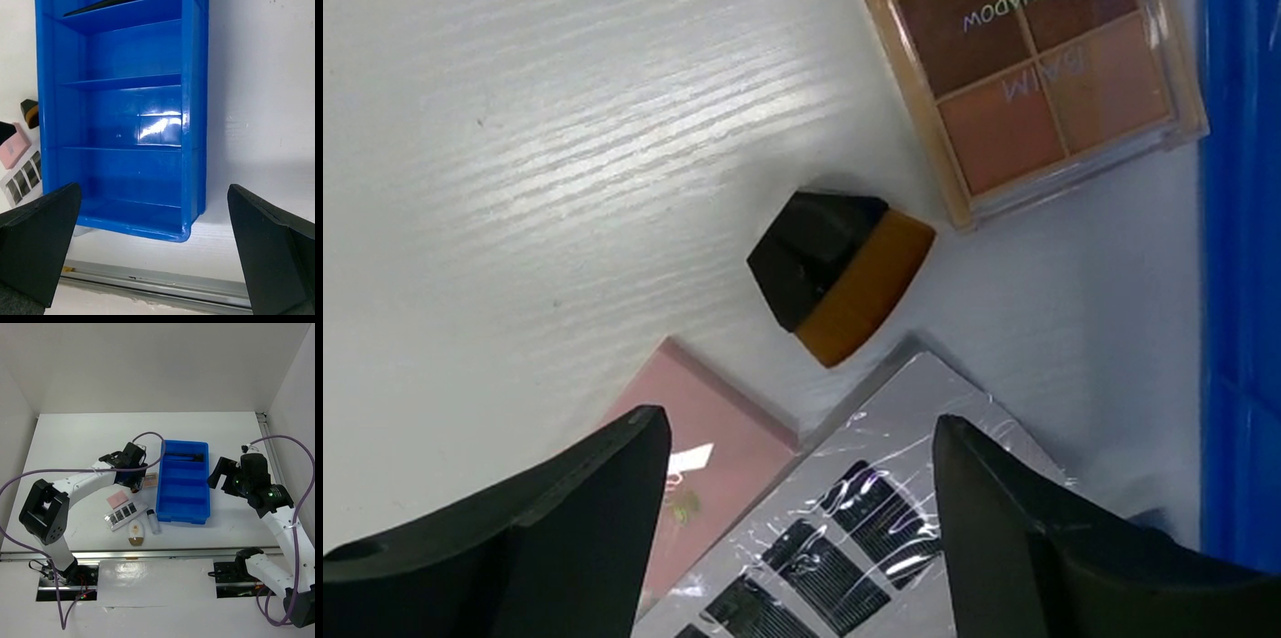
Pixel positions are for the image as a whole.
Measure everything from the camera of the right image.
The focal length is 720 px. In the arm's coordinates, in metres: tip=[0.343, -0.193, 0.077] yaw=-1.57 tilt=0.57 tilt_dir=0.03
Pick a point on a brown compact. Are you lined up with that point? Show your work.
Brown compact: at (1034, 59)
Where the gripper would land: (807, 354)
Offset right in the picture ≈ 0.057 m
Offset up in the picture ≈ 0.075 m
Picture right, in the arm's axes = (cos(yaw), sin(yaw)) = (cos(-1.57), sin(-1.57)) = (0.001, -1.000)
Picture up, in the arm's axes = (-sin(yaw), cos(yaw)) = (1.000, 0.001)
Move = offset right · picture right + offset up · picture up = 0.057 · (0.001, -1.000) + 0.075 · (1.000, 0.001) = (0.075, -0.057) m
Target = tip + move = (0.343, -0.193) + (0.075, -0.057) = (0.418, -0.250) m
Distance to move = √(0.075² + (-0.057)²) = 0.094 m
Lined up (within 0.02 m)? 0.094 ≥ 0.02, so no
